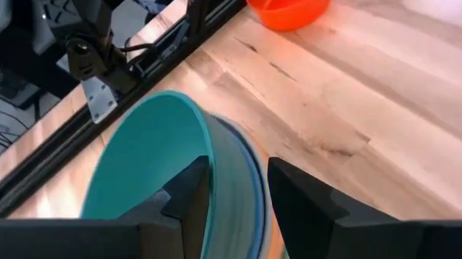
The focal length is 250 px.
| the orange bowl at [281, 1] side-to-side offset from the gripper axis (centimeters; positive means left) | -8.6 |
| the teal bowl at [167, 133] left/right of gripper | left |
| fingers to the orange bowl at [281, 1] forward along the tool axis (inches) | 13.0 |
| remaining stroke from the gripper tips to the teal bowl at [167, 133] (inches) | 3.0 |
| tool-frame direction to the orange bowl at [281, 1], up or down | up |
